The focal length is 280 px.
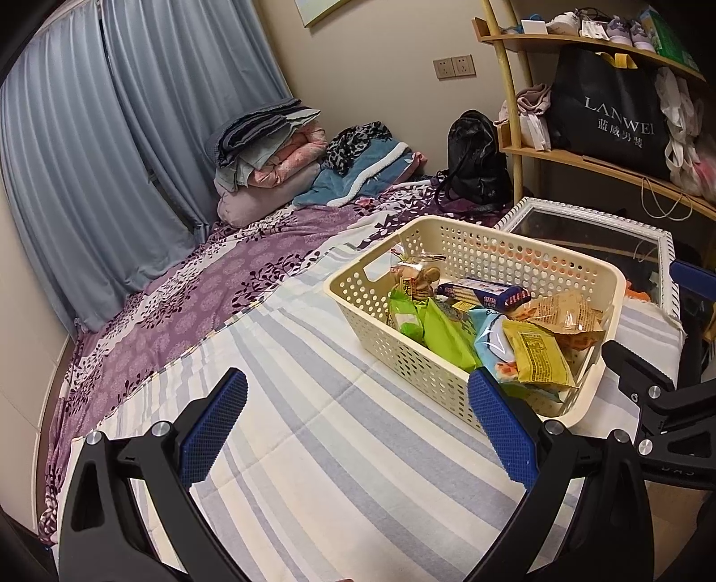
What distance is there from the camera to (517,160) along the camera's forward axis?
565 millimetres

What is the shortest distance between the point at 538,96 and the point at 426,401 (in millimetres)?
741

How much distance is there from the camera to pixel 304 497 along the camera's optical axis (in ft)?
0.719

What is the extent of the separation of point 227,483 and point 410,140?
4.400 ft

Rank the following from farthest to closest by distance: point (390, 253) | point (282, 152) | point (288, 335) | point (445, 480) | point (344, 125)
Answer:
point (344, 125) > point (282, 152) > point (288, 335) > point (390, 253) > point (445, 480)

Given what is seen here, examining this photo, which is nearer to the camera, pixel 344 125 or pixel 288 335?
pixel 288 335

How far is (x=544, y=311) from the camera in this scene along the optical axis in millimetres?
207

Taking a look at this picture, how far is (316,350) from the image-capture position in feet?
1.279

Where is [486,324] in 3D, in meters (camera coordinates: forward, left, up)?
(0.217, -0.112, -0.026)

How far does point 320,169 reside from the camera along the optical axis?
1.294 metres

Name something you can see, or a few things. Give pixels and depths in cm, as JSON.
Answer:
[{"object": "basket", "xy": [448, 372], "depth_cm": 17.9}]

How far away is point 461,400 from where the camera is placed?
20.9 centimetres

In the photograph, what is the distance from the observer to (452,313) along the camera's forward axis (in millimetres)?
271

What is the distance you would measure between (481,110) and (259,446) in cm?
114.6

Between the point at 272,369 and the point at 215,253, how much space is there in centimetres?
96.7

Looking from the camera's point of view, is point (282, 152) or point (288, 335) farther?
point (282, 152)

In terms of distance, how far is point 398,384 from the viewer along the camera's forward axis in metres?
0.298

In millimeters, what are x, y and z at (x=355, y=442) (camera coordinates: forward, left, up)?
(257, 0, -154)
